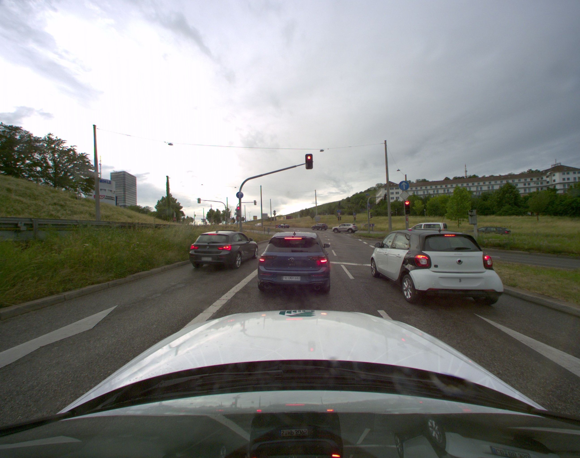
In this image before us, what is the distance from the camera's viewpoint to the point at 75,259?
5686 mm

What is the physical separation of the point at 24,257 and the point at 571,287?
41.6 ft

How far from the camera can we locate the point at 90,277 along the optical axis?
18.4 ft

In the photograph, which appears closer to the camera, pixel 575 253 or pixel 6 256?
pixel 6 256

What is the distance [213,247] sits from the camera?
303 inches

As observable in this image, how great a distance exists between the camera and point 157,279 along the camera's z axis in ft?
21.5

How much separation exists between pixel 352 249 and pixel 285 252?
11706mm

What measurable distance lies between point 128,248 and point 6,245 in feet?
9.92

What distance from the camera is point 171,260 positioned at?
333 inches

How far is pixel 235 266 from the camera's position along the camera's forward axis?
8184 mm

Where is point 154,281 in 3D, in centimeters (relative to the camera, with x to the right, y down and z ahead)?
(-403, 153, 626)

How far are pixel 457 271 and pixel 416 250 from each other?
778 mm

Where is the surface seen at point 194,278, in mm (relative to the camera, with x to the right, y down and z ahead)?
(-3086, 1542, 6717)

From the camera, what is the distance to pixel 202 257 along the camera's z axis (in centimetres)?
772

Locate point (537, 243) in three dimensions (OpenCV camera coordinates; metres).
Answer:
(15.97, 1.03, 14.23)

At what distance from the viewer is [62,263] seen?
214 inches

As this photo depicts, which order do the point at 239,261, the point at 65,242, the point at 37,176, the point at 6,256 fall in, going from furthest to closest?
the point at 37,176
the point at 239,261
the point at 65,242
the point at 6,256

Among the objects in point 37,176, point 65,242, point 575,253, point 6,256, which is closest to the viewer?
point 6,256

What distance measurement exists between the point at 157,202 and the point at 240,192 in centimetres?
6702

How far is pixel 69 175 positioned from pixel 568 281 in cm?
5589

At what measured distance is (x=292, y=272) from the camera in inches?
184

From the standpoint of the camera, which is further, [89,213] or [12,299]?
[89,213]
